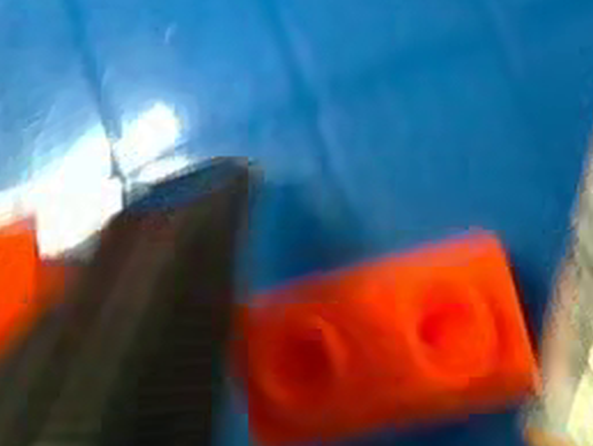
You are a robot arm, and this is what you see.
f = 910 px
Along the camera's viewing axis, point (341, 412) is 9.8cm out.
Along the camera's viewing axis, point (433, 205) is 10.8cm out.
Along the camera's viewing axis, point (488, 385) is 9.7cm out.
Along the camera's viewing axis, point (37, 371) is 7.0cm out.
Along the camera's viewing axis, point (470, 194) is 10.8cm out.
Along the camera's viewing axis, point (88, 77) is 11.9cm out.
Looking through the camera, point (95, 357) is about 7.0cm away.
